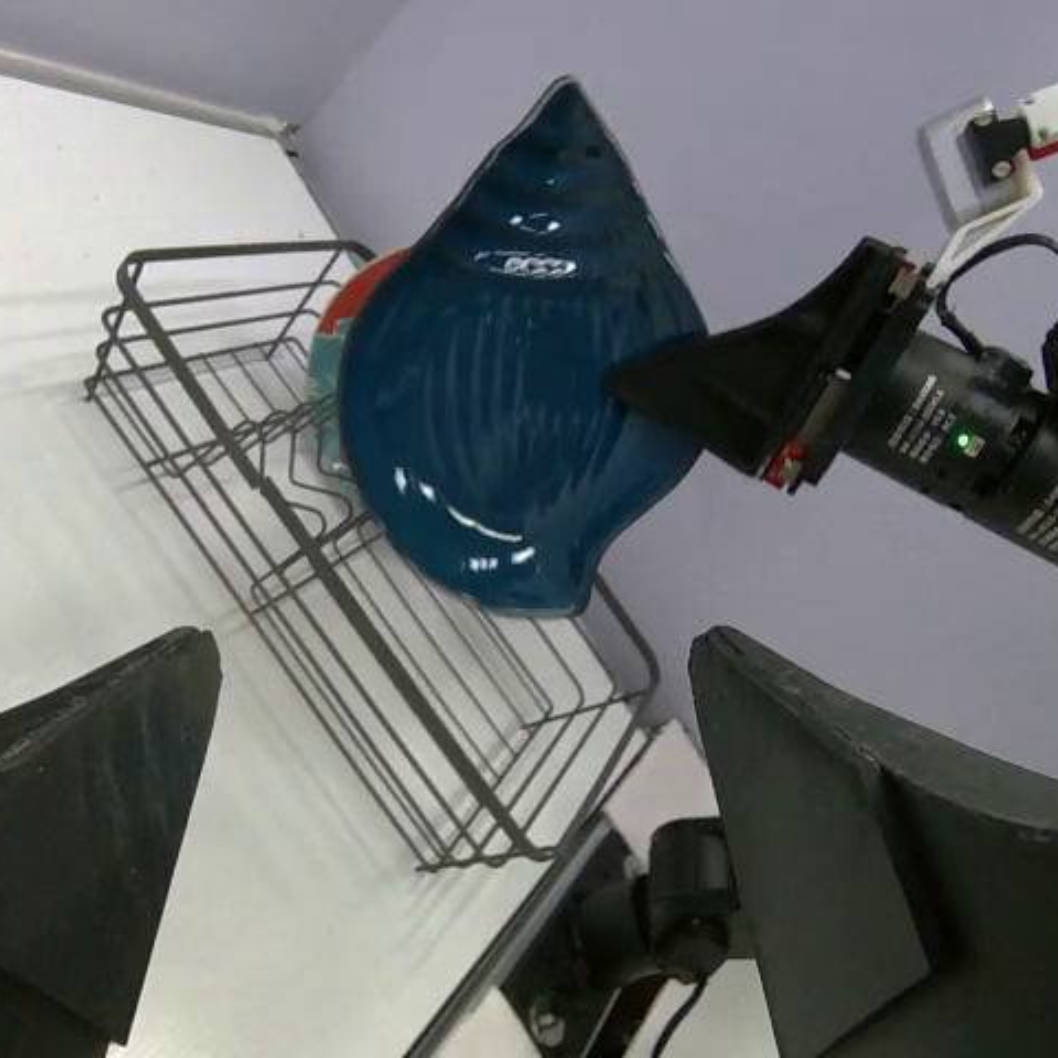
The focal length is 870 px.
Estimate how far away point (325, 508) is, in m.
0.64
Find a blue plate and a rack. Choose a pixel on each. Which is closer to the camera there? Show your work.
Blue plate: at (497, 463), depth ≈ 36.9 cm
Rack: at (483, 726), depth ≈ 64.4 cm
Depths: 36.9 < 64.4
Closer: blue plate
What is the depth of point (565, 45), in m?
0.78
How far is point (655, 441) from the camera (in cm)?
37.6
